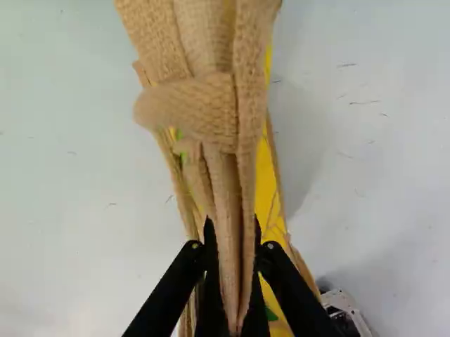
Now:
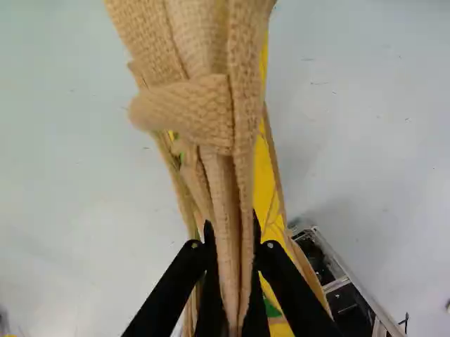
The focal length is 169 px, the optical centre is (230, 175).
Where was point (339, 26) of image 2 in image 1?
[400, 8]
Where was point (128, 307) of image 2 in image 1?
out of view
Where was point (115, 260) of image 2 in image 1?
[102, 322]
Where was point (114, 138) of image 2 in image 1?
[69, 192]
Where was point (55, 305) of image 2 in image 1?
out of view
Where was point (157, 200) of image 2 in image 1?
[139, 263]
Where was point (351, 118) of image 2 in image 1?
[407, 151]
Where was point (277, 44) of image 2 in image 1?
[299, 41]
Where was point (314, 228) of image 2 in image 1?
[351, 308]
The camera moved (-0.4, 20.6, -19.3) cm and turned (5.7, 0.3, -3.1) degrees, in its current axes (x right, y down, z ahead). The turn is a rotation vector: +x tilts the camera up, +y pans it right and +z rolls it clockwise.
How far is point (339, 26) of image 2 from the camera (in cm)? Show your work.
Same point in image 1: (400, 8)
Lens distortion: too large to triangulate
Depth ≈ 53.2 cm
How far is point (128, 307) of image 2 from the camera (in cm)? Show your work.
Same point in image 1: out of view, so can't triangulate
Depth ≈ 81.0 cm
